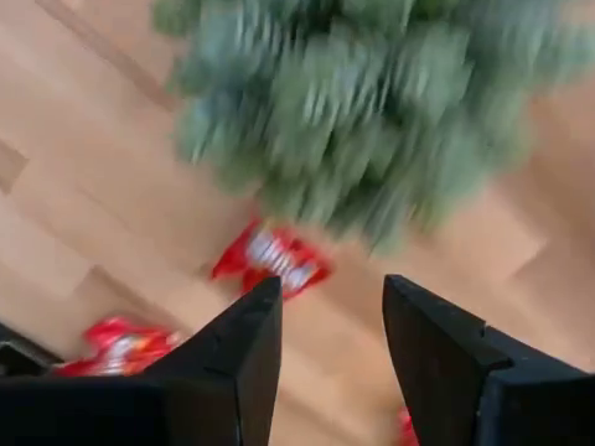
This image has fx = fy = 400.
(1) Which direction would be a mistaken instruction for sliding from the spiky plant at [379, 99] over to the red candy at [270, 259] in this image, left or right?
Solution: right
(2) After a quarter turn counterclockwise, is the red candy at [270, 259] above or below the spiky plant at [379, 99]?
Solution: below
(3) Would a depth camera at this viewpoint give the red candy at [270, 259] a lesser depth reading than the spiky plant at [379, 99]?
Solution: no
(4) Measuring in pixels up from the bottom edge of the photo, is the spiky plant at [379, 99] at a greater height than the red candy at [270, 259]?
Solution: yes
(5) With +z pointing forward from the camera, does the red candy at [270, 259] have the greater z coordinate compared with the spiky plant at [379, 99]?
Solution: yes
